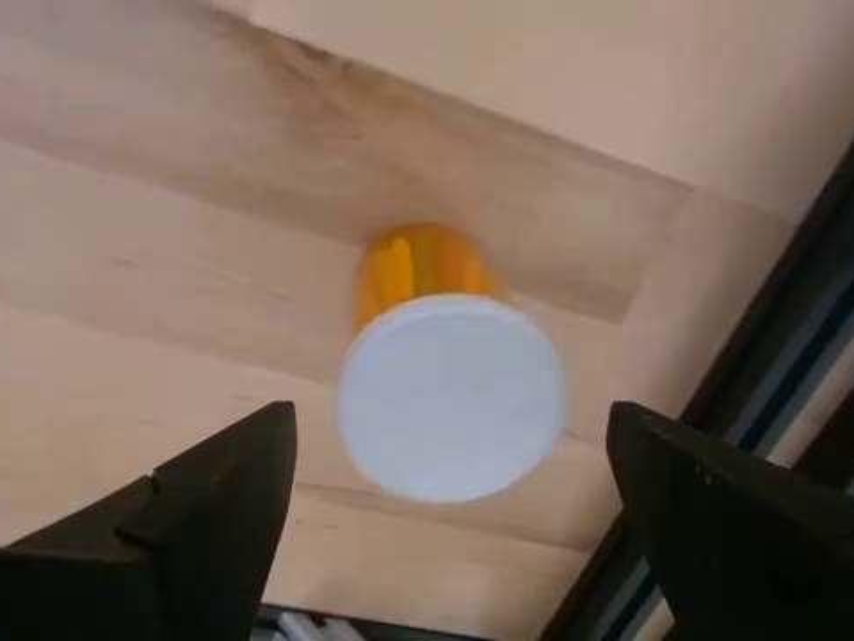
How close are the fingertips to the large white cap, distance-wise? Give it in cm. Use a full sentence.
From the fingertips, the distance to the large white cap comes to 0.8 cm.
